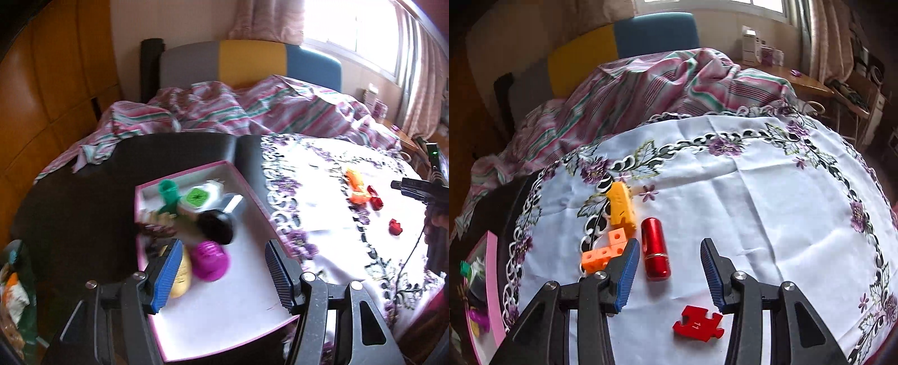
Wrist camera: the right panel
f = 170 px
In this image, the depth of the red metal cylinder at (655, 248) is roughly 17cm.
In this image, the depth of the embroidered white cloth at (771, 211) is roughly 20cm.
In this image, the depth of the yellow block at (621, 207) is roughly 21cm.
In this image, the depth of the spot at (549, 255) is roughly 20cm.
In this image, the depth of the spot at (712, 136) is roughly 30cm.
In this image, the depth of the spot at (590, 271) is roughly 17cm.
